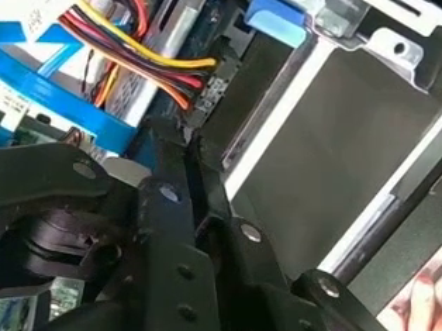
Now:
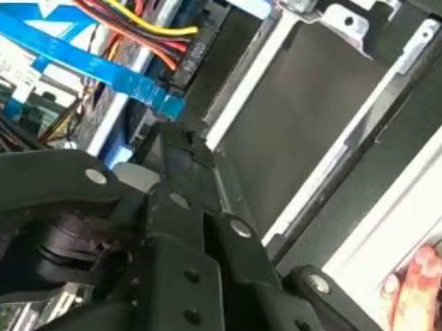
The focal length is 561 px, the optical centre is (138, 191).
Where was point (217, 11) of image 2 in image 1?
[238, 38]
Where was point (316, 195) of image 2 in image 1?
[354, 251]
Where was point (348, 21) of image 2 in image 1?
[398, 48]
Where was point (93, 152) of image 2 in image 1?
hidden
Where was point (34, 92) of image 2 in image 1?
[27, 115]
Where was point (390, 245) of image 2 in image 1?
hidden
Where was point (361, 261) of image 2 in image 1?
hidden
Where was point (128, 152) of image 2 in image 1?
hidden
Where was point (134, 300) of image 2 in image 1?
on the gripper
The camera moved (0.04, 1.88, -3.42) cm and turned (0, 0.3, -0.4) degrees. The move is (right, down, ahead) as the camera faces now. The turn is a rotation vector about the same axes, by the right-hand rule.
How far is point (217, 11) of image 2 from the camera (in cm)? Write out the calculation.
Same point in image 1: (238, 38)
Lens distortion: small
Corrected for the turn = (238, 38) rotated by (0, -0.3, 0.4) degrees = (236, 39)
Parallax in y = 39 - 11 = 28 px
Pixels from centre = 39 - 191 = -152 px
Depth = (focal length · move down - pixels from centre · move ahead) / parallax = (561 · 1.88 - (-152) · (-3.42)) / 28 = (1054.68 - 519.84) / 28 = 534.84 / 28 = 19.1 cm
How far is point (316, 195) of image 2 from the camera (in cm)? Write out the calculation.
Same point in image 1: (354, 251)
Lens distortion: small
Corrected for the turn = (354, 251) rotated by (0, -0.3, 0.4) degrees = (350, 252)
Parallax in y = 252 - 195 = 57 px
Pixels from centre = 252 - 191 = 61 px
Depth = (focal length · move down - pixels from centre · move ahead) / parallax = (561 · 1.88 - 61 · (-3.42)) / 57 = (1054.68 - (-208.62)) / 57 = 1263.3 / 57 = 22.2 cm
